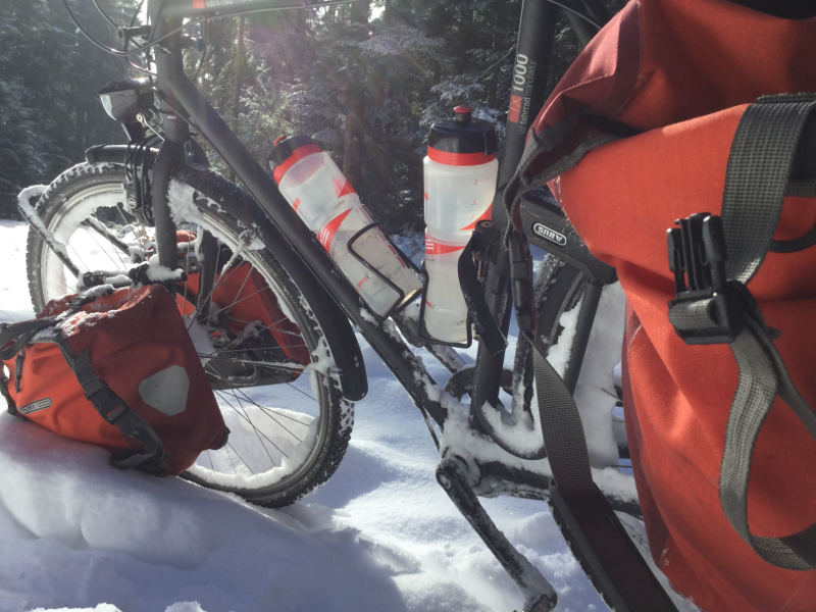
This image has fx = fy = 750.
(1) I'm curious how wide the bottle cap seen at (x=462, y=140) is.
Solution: Roughly 65 mm
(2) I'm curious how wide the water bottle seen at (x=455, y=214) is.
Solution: Roughly 74 mm
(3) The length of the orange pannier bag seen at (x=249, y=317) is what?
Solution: Roughly 272 mm
